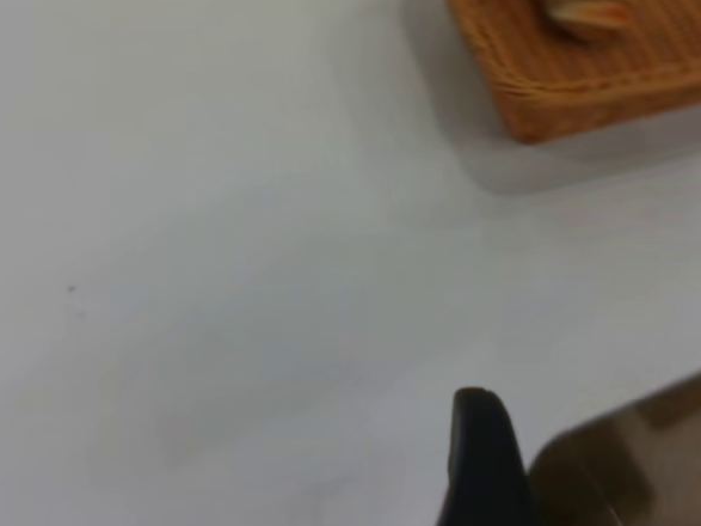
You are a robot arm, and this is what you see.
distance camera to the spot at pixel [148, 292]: 441 millimetres
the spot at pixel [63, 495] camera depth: 379 millimetres
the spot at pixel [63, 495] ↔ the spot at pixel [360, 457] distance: 154 millimetres
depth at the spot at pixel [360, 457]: 382 millimetres
